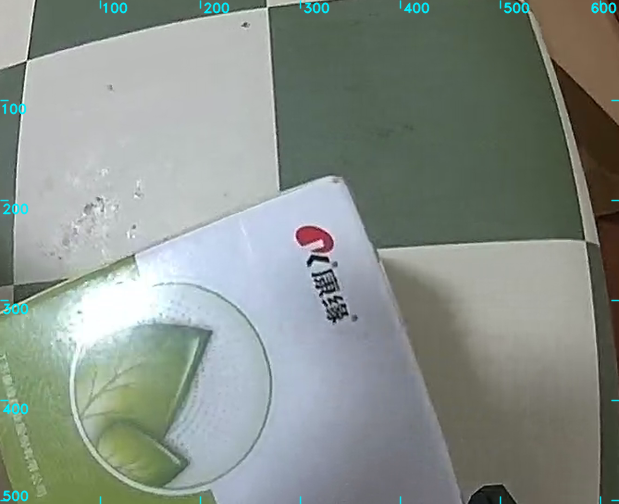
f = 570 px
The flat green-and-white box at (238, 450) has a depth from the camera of 8 cm.
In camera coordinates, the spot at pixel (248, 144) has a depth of 15 cm.
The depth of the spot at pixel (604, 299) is 13 cm.
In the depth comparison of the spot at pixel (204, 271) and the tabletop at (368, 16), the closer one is the spot at pixel (204, 271).
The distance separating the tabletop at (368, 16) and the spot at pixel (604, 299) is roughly 10 cm.
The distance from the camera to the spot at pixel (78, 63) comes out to 16 cm.
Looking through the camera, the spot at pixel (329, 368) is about 8 cm away.
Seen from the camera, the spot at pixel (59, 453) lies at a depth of 8 cm.
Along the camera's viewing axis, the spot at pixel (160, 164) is 15 cm out.
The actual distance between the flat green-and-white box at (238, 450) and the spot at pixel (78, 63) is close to 13 cm.
